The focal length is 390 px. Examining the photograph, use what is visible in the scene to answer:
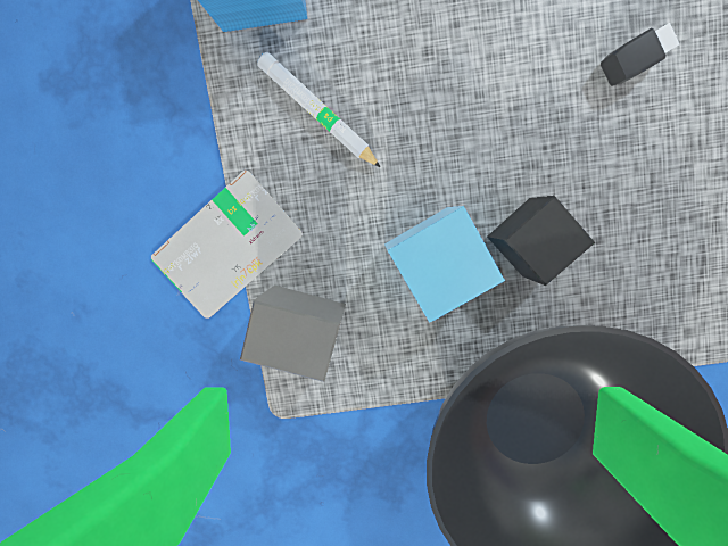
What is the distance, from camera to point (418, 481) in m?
0.274

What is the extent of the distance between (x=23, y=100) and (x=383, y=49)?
22.3 centimetres

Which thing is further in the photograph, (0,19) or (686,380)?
(0,19)

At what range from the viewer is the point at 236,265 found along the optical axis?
0.825 feet

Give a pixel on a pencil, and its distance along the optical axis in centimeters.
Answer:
[315,107], 22.8 centimeters

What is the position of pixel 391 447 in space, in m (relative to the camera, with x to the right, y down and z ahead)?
(0.019, 0.121, 0.270)

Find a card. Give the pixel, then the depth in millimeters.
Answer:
[226,245], 250 millimeters

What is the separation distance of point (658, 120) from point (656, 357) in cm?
14.1

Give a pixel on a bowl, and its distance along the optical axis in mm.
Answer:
(544,439), 262 mm

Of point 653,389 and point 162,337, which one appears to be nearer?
point 653,389

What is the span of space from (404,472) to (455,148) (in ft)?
0.721

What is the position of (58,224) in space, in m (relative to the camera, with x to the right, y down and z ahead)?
(-0.196, -0.031, 0.252)

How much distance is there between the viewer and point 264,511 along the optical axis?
279 mm

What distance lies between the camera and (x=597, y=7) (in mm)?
226

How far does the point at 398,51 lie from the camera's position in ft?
0.760

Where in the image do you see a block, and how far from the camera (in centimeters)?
(444,262), 20.4 centimeters

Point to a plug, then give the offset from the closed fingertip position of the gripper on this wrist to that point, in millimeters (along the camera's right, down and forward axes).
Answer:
[638,55], offset (138, -155, 118)

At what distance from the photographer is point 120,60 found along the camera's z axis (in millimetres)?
237

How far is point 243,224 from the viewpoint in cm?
24.8

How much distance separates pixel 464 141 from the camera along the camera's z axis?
0.783 feet

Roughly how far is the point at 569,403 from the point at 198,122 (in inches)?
11.70

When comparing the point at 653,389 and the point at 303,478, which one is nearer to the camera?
the point at 653,389
